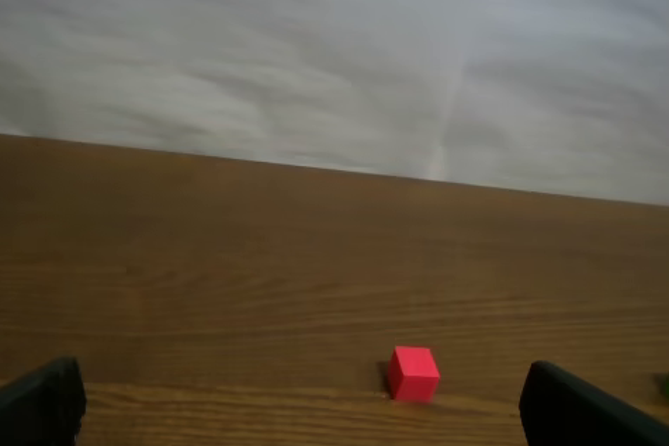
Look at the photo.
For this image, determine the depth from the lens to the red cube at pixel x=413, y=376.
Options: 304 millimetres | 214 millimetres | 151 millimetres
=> 304 millimetres
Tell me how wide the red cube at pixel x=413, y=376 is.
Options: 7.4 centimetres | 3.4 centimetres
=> 3.4 centimetres
